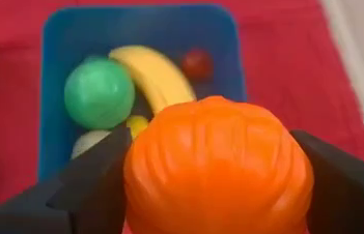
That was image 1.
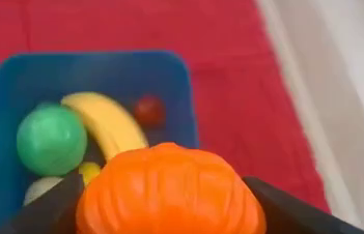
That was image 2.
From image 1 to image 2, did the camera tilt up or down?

up

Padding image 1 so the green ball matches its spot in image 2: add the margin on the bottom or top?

top

